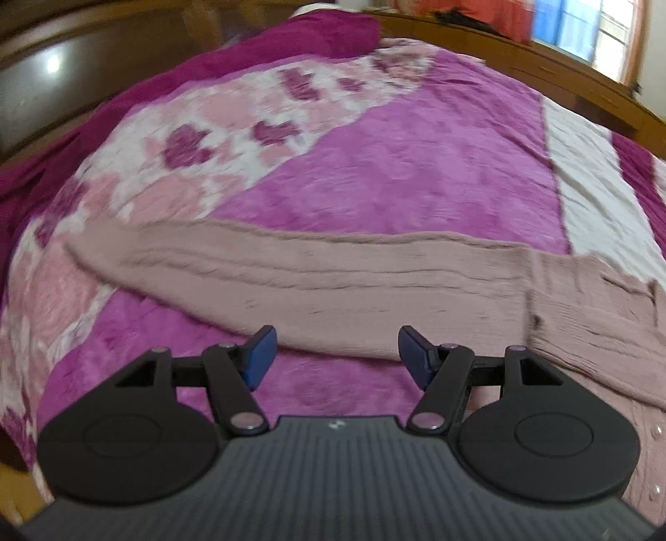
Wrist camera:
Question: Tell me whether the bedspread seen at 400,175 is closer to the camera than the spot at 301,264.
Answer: no

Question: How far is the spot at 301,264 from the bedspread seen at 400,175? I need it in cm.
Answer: 22.9 cm

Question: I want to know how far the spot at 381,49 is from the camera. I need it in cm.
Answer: 107.9 cm

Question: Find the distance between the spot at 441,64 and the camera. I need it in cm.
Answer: 92.5 cm

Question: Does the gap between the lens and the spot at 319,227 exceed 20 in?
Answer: no

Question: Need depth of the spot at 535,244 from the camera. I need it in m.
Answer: 0.346 m

